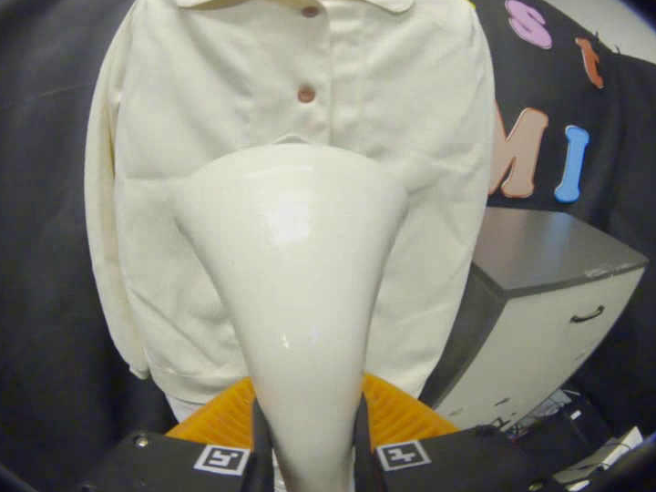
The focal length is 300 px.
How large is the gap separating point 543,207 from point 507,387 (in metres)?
0.676

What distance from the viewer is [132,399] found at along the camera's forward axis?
0.430m

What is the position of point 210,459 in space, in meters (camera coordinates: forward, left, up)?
(0.054, 0.030, -0.064)

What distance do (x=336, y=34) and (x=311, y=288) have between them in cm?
24.8

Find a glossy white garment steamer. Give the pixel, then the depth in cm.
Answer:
[294, 274], 9.0 cm

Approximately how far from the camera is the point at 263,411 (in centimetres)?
9.4

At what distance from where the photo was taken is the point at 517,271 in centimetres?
32.1

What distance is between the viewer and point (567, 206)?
79.6 cm

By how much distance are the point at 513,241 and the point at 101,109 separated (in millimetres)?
578

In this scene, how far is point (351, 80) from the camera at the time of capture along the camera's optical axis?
0.708 ft

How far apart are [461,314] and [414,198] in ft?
0.612

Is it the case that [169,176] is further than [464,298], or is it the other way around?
[464,298]

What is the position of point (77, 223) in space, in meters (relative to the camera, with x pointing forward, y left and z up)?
(0.332, 0.376, 0.041)

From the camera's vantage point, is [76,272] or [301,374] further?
[76,272]

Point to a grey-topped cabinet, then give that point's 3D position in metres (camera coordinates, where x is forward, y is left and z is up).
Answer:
(545, 311), at (0.318, -0.297, -0.099)

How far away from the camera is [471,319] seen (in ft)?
1.051

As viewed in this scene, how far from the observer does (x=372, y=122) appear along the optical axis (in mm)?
233

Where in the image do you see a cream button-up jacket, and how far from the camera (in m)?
(235,138), 0.227 m

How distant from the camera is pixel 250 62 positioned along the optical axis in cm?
20.0

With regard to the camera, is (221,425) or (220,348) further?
(220,348)
